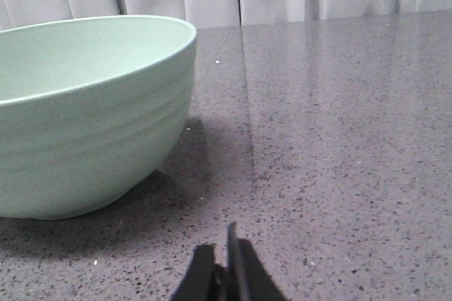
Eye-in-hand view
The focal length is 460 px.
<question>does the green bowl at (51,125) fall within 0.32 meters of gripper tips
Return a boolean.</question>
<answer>True</answer>
